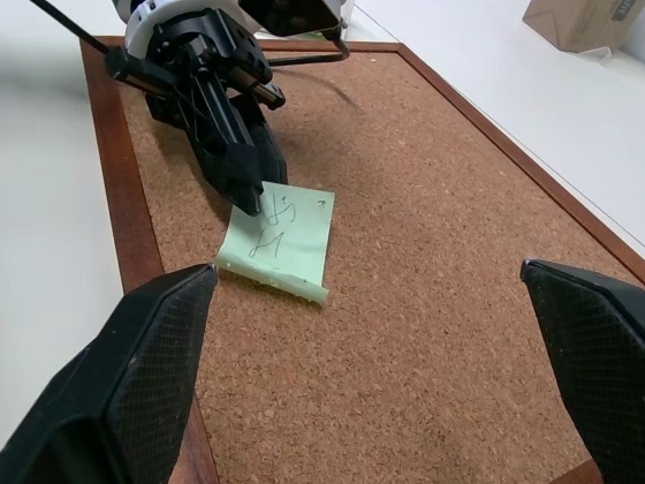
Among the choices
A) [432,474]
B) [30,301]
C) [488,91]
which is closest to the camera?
[432,474]

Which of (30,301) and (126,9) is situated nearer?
(30,301)

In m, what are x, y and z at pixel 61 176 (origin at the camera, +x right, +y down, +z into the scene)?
(-0.137, -0.034, 0.238)

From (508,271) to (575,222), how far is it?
0.268 feet

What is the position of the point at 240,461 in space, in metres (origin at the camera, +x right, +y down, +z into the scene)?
(-0.027, 0.074, 0.153)

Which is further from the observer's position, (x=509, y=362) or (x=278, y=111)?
(x=278, y=111)

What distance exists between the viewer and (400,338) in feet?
0.663

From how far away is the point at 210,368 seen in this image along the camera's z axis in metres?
0.173

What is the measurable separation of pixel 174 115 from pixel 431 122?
0.198m

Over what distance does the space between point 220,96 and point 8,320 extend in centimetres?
13.2

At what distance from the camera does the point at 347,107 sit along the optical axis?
33.9cm

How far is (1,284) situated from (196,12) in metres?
0.153

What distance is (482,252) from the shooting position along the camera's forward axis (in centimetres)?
25.4

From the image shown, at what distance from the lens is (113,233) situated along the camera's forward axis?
211mm

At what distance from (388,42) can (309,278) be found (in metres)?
0.330

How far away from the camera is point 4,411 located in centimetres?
15.6

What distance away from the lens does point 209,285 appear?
0.098 meters

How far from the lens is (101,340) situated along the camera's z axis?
66 millimetres

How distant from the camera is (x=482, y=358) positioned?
0.203 m

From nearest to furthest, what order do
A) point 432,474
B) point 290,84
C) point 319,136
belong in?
point 432,474
point 319,136
point 290,84

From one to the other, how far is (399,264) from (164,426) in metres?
0.176

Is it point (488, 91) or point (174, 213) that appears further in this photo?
point (488, 91)

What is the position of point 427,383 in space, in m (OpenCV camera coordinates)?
(0.044, 0.059, 0.189)
